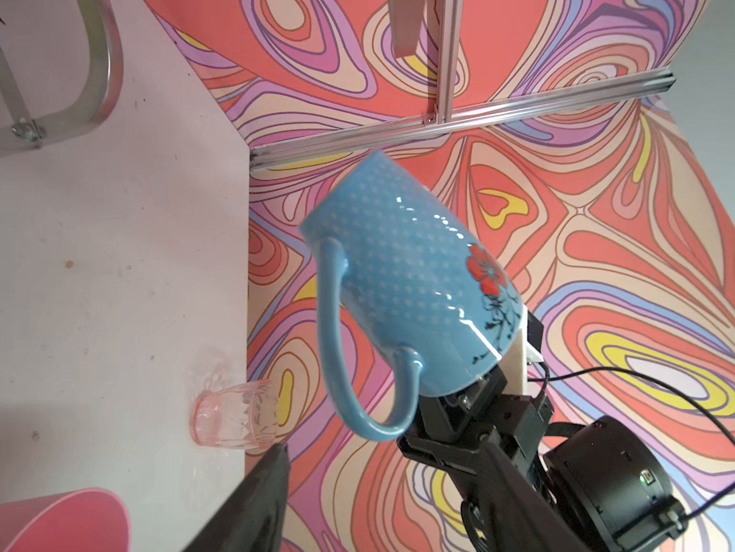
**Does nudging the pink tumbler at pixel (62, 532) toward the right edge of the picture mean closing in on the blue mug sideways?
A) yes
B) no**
A

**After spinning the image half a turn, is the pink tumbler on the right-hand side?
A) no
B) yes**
B

